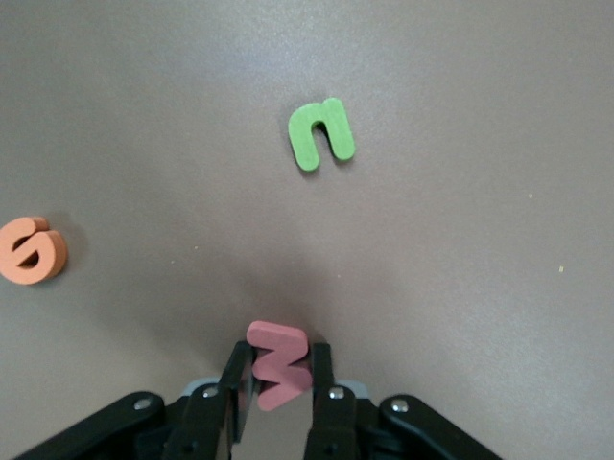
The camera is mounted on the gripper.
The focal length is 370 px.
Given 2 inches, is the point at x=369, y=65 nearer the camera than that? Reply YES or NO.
NO
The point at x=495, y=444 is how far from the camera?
The point at x=495, y=444 sits about 6.3 inches away.
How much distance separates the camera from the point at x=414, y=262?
Around 6.1 inches.
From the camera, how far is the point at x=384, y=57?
It's 5.8 inches away.
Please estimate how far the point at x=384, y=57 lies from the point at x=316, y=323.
I'd say 4.4 inches.
